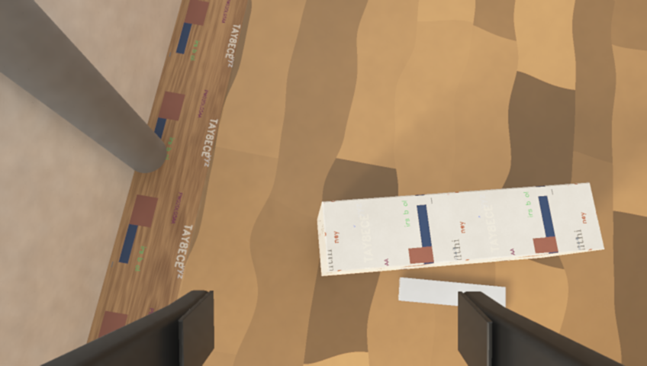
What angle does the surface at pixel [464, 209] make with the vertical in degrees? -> 90
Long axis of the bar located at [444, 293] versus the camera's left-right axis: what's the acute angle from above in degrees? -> 5
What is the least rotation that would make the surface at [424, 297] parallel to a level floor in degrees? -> 0
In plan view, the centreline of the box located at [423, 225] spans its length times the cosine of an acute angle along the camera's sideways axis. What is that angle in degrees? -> 5
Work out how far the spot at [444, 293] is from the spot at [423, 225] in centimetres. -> 9.9
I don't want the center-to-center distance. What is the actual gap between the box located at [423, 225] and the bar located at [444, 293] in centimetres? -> 0.7
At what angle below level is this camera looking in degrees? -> 76
